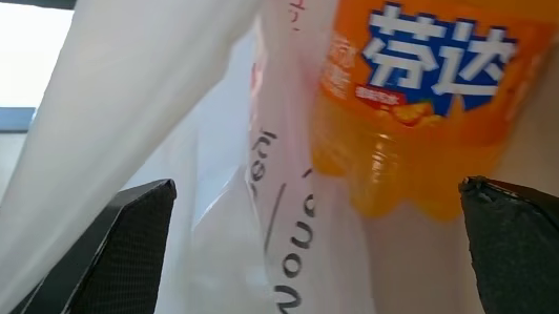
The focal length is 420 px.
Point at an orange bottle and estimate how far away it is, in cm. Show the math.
Location: (418, 121)
Edges: (335, 21), (535, 70)
Span in pixels = sqrt((535 - 335)^2 + (70 - 21)^2) = 206 px
Physical span ≈ 5.7 cm
Depth = focal length * physical span / span in pixels = 420 * 5.7 / 206 = 11.6 cm
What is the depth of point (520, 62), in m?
0.110
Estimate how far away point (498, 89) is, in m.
0.113
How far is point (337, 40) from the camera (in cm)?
12.1
